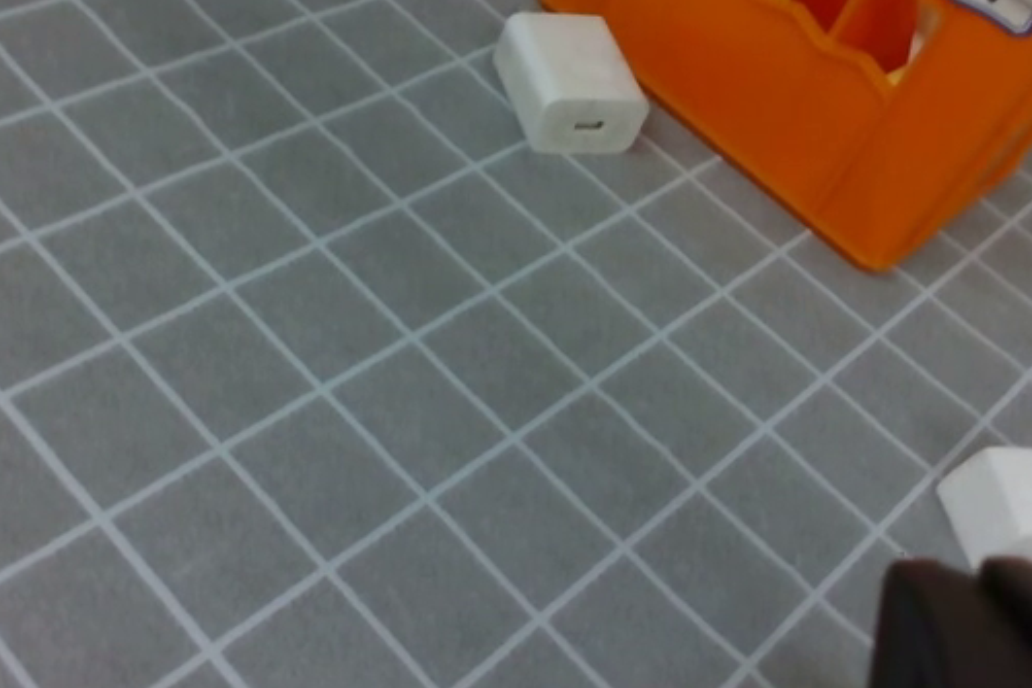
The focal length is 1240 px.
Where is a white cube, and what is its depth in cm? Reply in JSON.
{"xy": [579, 101], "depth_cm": 48.2}
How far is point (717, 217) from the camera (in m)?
0.497
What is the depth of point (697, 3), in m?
0.513
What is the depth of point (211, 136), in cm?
44.7
